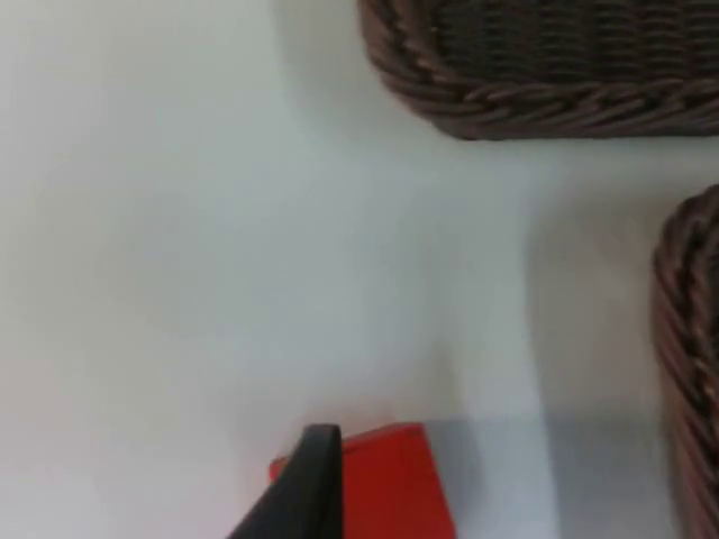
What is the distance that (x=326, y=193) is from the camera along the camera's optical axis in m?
0.270

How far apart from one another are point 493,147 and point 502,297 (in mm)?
62

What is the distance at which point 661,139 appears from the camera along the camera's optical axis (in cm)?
29.0

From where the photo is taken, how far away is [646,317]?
273 millimetres

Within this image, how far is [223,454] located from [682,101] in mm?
191

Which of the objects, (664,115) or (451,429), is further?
(451,429)

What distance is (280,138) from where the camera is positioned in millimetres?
273

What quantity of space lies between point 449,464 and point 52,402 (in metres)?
0.142

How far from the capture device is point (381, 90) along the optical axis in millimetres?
282

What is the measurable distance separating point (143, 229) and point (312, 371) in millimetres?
83

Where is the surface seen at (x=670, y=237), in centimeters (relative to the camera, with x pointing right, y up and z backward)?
(9.5, 1.4, -21.5)

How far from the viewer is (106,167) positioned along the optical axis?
0.262 metres

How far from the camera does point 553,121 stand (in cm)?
21.2

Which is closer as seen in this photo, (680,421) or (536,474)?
(680,421)

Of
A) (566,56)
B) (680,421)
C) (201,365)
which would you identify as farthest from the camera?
(566,56)

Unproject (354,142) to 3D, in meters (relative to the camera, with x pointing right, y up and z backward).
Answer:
(-0.004, 0.056, -0.276)

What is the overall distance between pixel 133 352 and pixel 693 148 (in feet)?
0.782

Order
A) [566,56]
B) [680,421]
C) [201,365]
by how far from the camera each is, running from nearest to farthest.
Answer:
[680,421] < [201,365] < [566,56]

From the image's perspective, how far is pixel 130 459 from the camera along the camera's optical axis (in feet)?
0.789

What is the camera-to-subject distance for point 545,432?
0.259 meters

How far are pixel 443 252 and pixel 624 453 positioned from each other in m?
0.101

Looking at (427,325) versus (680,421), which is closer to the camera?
(680,421)

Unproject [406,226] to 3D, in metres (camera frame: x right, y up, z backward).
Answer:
(0.017, 0.022, -0.271)
